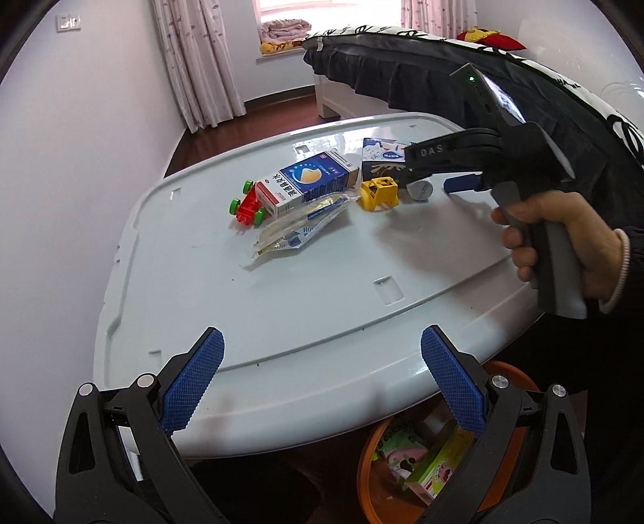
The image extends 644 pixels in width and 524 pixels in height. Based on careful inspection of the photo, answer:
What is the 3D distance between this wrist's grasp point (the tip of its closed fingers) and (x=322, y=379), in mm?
58

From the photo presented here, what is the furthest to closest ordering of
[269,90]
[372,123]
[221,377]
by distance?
[269,90] → [372,123] → [221,377]

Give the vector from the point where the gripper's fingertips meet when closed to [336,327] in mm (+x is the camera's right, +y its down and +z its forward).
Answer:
(9, 16, 56)

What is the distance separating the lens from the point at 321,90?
1251 mm

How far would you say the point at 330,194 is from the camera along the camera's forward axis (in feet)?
0.832

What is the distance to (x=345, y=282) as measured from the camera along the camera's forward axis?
0.697ft

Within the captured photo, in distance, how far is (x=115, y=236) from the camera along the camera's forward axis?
0.583 m

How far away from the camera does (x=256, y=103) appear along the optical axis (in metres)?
1.694

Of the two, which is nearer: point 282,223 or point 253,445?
point 253,445

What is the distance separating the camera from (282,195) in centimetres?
24.6

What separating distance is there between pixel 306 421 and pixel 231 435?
0.056 metres

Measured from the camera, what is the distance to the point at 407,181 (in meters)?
0.265

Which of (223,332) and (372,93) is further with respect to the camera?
(372,93)

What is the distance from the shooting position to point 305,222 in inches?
9.30

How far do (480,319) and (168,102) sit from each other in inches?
72.58

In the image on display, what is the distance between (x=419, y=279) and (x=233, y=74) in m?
1.895

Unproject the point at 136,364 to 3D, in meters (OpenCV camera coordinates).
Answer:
(-0.183, 0.099, 0.174)

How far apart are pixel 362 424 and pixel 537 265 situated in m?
0.185

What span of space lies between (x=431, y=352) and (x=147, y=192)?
487 millimetres

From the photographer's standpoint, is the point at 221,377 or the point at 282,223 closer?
the point at 221,377

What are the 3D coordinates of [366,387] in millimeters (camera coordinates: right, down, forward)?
(28, 84, 151)

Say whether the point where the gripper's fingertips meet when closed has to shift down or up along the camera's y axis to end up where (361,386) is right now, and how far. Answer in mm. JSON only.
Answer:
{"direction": "down", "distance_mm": 49}

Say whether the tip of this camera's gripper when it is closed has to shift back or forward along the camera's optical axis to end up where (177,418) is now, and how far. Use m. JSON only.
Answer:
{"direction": "back", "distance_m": 0.069}

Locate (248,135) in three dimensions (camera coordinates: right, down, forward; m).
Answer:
(-0.525, -0.882, 1.504)

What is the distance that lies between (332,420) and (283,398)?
38 millimetres

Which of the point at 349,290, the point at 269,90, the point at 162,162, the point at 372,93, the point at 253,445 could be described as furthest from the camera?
the point at 269,90

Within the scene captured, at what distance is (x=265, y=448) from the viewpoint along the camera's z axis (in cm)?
13.4
